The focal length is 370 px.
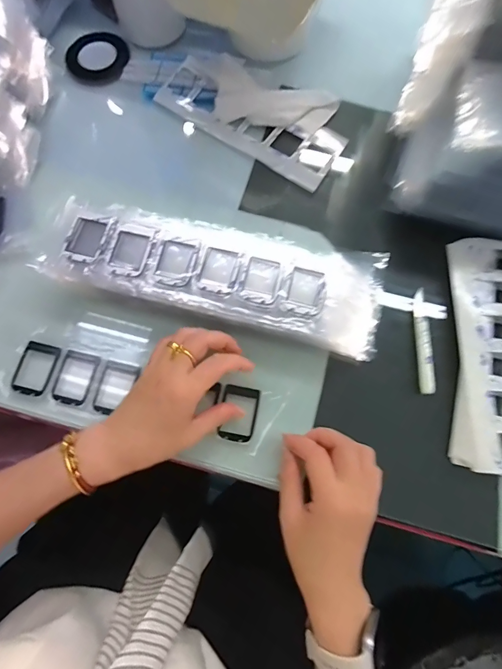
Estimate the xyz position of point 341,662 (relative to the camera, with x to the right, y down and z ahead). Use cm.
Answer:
(6.6, 24.1, 27.6)

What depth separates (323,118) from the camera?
0.451 meters

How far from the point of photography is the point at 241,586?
0.607 meters

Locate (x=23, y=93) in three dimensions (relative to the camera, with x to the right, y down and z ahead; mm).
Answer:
(-252, -268, 399)

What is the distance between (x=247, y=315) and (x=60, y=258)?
0.592 ft

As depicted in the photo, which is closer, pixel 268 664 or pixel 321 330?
pixel 321 330

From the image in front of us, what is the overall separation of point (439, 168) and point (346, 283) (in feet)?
0.477

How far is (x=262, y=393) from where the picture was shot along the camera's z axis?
1.176 feet

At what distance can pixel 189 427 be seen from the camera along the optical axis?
0.322 m

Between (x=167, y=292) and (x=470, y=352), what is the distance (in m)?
0.296

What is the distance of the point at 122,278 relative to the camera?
331 millimetres

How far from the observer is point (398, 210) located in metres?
0.413

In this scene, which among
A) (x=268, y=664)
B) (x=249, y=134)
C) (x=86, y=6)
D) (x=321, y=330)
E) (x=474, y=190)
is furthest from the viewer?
(x=268, y=664)

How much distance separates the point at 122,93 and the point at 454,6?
1.206 ft

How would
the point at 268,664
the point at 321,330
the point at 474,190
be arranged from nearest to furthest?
the point at 321,330 < the point at 474,190 < the point at 268,664

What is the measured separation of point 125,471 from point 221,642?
462 mm

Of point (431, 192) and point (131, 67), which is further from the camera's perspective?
point (131, 67)

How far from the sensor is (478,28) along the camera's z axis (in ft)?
1.020

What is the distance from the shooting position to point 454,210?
0.401m

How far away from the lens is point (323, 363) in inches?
14.68

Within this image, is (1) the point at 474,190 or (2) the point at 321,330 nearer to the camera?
(2) the point at 321,330

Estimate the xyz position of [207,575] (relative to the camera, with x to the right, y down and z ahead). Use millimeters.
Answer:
(-70, 392, 609)

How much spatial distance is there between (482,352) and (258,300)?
0.227m
